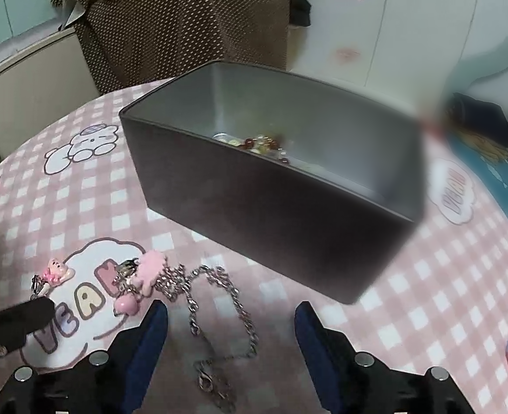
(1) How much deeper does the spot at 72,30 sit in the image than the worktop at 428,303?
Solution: approximately 430 millimetres
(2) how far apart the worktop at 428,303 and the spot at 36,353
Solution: approximately 225 millimetres
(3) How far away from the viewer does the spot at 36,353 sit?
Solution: approximately 94 millimetres
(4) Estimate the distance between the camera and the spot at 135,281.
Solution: approximately 123 millimetres
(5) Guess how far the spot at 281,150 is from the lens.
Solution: approximately 201 millimetres
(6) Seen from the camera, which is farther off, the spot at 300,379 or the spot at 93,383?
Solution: the spot at 300,379
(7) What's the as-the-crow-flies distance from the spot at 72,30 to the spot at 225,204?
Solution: approximately 877 millimetres
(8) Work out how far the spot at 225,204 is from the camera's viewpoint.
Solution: approximately 122 millimetres
